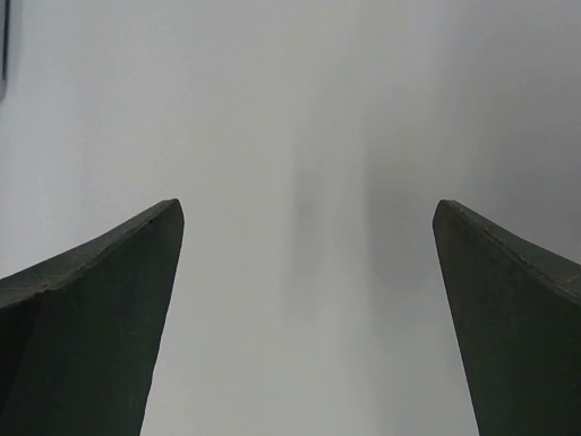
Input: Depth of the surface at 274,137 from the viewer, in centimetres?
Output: 28.5 centimetres
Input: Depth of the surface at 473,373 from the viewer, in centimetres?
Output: 11.8 centimetres
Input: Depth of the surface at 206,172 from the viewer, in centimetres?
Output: 31.9 centimetres
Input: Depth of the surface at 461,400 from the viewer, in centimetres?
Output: 19.4 centimetres
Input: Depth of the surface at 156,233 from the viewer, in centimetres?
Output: 12.1 centimetres
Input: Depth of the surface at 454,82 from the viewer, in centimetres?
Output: 21.7 centimetres
